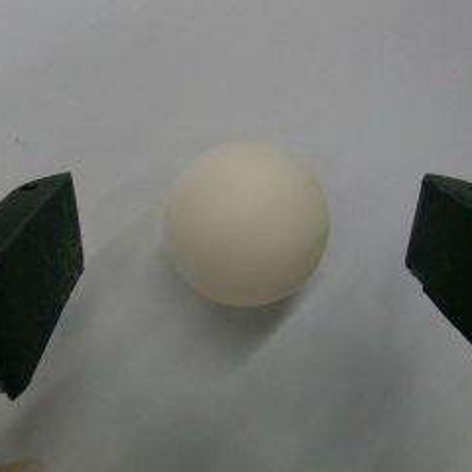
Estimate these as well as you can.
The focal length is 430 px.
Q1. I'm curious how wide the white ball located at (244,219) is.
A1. 0.037 m

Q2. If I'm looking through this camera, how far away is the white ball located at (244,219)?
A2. 0.087 m

